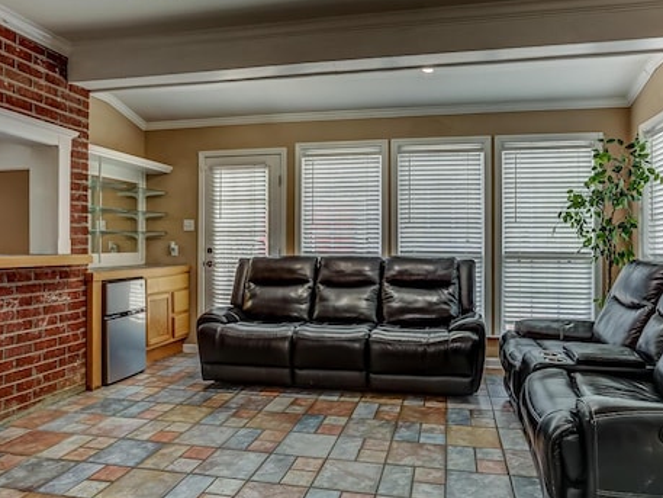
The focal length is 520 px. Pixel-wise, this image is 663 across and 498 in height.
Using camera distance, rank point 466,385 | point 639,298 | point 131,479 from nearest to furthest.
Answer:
point 131,479 < point 639,298 < point 466,385

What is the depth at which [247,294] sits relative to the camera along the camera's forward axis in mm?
4639

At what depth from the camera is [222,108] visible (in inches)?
202

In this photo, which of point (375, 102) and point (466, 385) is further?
point (375, 102)

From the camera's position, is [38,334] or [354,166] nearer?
[38,334]

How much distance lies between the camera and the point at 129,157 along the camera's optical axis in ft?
15.9

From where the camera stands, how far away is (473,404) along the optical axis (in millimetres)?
3622

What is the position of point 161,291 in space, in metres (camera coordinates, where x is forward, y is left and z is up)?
(4.91, 1.61, -0.40)

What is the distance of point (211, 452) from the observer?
2.78m

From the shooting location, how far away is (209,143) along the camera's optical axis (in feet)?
17.8

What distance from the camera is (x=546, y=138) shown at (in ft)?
15.3

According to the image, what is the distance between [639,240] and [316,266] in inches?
108

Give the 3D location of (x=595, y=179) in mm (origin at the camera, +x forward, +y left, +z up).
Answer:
(4009, -2055, 541)

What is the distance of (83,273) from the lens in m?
3.95

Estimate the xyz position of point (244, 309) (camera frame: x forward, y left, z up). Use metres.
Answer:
(4.57, 0.77, -0.54)

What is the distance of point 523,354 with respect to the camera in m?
3.09

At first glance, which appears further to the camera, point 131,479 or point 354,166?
point 354,166

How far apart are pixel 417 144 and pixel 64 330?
11.1 feet

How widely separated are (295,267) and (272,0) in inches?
89.8

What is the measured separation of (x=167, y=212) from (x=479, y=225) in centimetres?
323

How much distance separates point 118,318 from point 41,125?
1567 millimetres

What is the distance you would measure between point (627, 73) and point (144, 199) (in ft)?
15.3

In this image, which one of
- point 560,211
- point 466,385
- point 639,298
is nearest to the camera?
point 639,298
